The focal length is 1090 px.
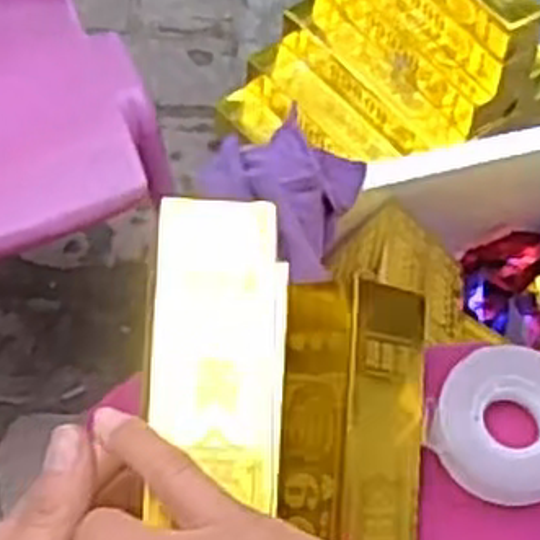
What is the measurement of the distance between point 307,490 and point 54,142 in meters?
0.484

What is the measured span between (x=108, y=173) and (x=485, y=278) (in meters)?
0.339

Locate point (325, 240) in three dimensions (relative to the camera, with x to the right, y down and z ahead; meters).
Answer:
(0.042, -0.023, 0.822)

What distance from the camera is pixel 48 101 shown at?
85.7cm

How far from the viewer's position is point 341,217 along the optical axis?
2.722 feet

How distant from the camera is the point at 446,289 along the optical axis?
799 mm

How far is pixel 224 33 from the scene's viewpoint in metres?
1.185

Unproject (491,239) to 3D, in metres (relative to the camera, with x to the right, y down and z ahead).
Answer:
(0.196, -0.028, 0.954)

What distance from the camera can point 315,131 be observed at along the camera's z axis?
1.012 m

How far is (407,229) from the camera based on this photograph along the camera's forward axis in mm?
834

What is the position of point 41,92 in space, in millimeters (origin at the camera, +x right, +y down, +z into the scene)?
(-181, -142, 862)

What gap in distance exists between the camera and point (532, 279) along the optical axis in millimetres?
939

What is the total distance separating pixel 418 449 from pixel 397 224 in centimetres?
40.9

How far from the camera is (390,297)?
0.434 metres

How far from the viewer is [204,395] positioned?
1.219 ft
